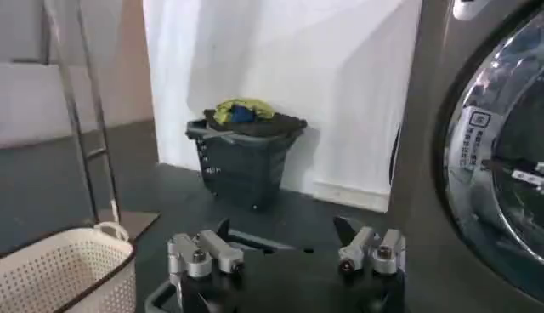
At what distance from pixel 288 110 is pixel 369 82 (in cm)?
39.0

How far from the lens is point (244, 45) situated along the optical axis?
4.492 ft

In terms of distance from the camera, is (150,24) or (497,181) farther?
(150,24)

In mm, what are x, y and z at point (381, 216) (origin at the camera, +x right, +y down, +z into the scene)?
(488, 253, 1259)

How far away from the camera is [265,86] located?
1.383 meters

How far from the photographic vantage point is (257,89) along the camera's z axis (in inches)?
55.34

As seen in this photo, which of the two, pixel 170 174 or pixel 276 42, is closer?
pixel 276 42

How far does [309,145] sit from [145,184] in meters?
0.919

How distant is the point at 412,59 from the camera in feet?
1.617

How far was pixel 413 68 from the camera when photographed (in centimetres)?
49.3

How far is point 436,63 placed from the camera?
1.530 feet

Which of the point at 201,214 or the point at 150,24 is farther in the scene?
the point at 150,24

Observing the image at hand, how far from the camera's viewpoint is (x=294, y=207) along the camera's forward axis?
4.330 feet

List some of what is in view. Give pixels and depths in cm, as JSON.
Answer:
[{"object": "dark laundry basket", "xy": [243, 161], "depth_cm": 116.7}]

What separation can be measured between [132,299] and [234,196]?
65.9cm

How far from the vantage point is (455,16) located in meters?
0.434

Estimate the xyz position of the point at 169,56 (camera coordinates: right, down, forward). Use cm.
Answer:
(-57.7, -57.9, 156.3)

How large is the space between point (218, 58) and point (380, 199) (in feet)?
3.488
